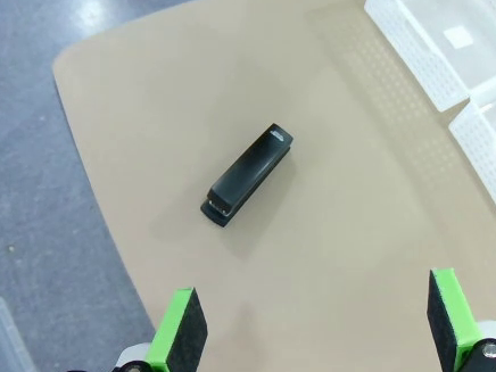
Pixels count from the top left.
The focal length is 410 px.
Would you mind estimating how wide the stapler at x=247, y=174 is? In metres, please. 0.032 m
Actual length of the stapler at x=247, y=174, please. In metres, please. 0.120 m
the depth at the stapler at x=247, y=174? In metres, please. 0.394 m
